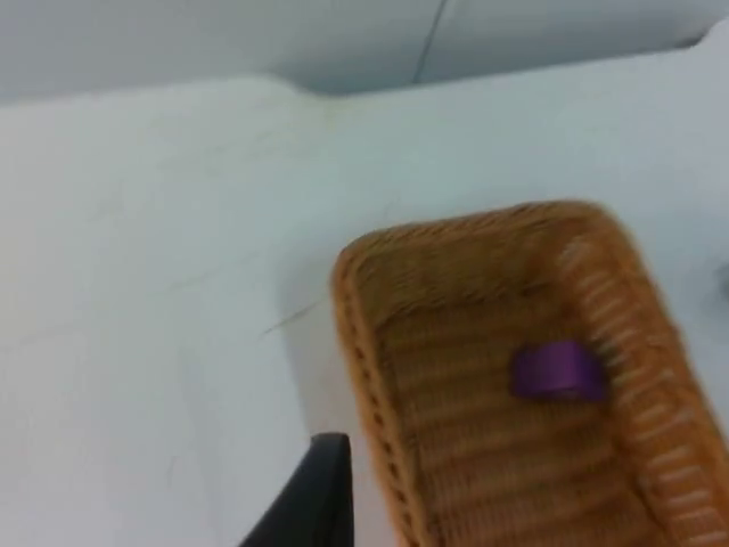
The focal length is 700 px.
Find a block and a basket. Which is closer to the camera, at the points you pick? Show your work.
Block: pixel (557, 369), depth ≈ 43.0 cm
Basket: pixel (376, 377), depth ≈ 37.9 cm
Compare the depths: 37.9 < 43.0
Closer: basket
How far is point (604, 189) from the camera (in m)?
0.537
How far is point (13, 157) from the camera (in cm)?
46.1
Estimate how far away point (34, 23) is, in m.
0.443
